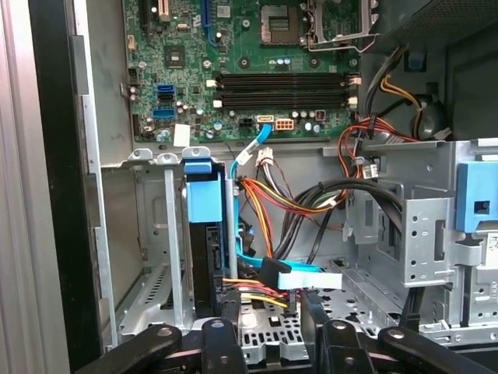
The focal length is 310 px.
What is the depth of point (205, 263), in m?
0.205
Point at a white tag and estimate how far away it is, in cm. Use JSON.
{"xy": [182, 130], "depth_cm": 27.7}
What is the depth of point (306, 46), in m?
0.324
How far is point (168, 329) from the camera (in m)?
0.101
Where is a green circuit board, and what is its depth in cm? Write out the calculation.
Position in the image: (177, 54)
Edge pixels: (128, 71), (356, 71)
Apparent size = 356 - 128 = 228 px
True size ≈ 24.0 cm
Distance from the camera = focal length · true size / apparent size = 310 · 24.0 / 228 = 32.6 cm
